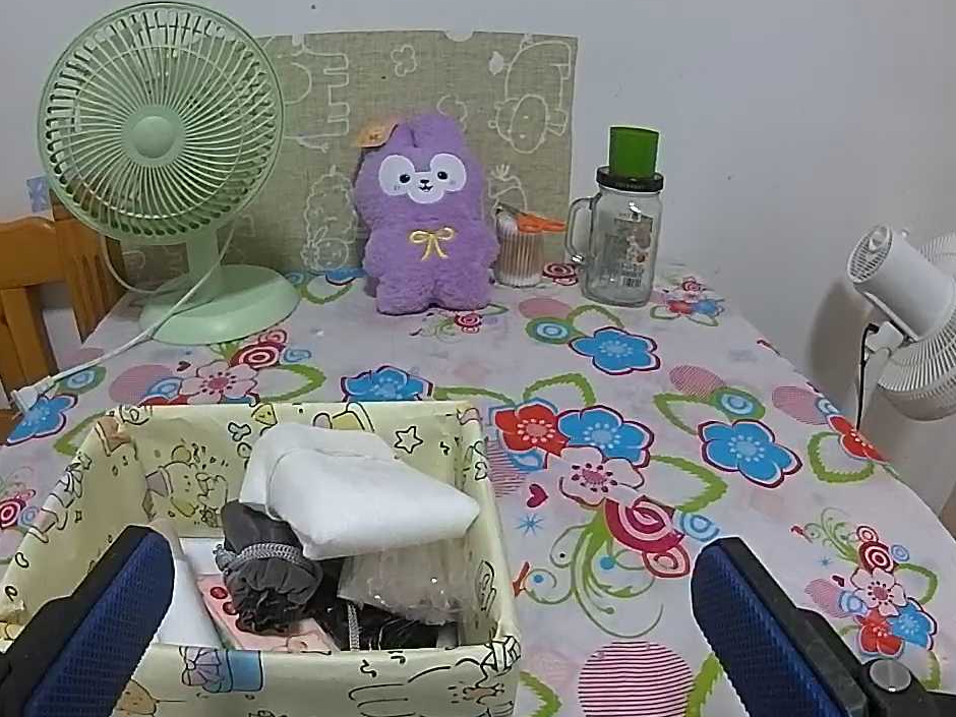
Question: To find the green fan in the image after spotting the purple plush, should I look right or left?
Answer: Left

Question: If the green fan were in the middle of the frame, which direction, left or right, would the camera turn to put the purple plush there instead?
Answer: Right

